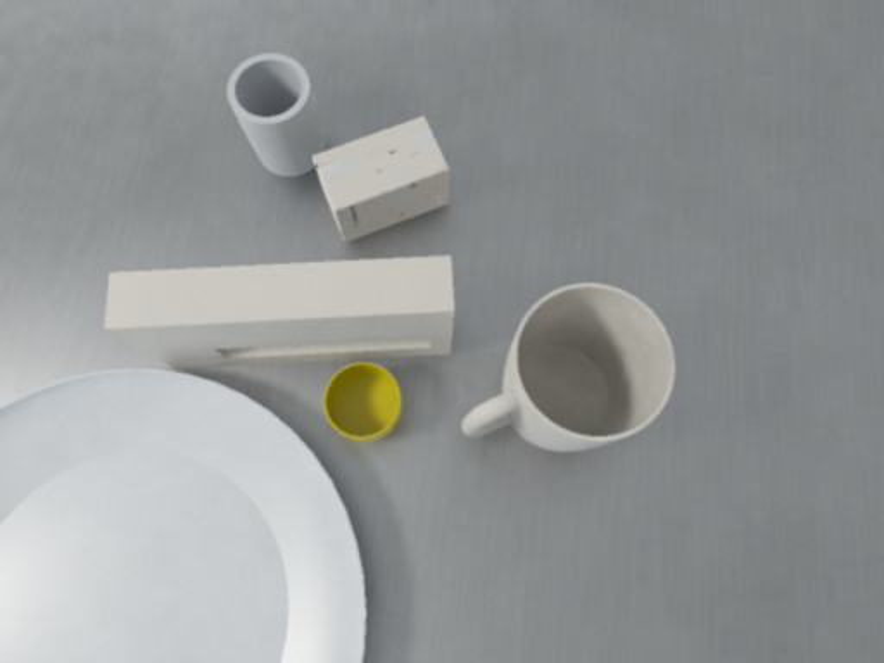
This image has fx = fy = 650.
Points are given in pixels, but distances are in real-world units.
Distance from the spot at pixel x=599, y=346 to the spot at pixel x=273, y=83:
263 mm
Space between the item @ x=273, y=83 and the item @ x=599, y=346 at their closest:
185 mm
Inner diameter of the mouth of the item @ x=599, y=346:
73 mm
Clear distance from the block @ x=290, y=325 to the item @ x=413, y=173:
50 mm
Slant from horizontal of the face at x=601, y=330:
87 deg
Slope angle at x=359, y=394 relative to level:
0 deg
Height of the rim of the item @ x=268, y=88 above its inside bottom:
61 mm
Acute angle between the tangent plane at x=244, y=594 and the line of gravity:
90 deg
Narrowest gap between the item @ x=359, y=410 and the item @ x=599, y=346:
39 mm
